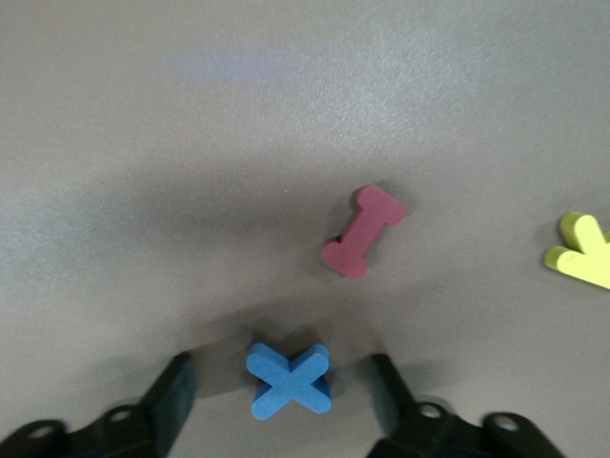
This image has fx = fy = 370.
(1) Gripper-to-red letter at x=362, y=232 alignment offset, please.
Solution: It needs 1.2 in right and 2.5 in up.
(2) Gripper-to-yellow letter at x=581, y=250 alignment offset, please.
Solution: It needs 4.2 in right and 2.2 in up.
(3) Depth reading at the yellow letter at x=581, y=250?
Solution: About 5.0 in from the camera.
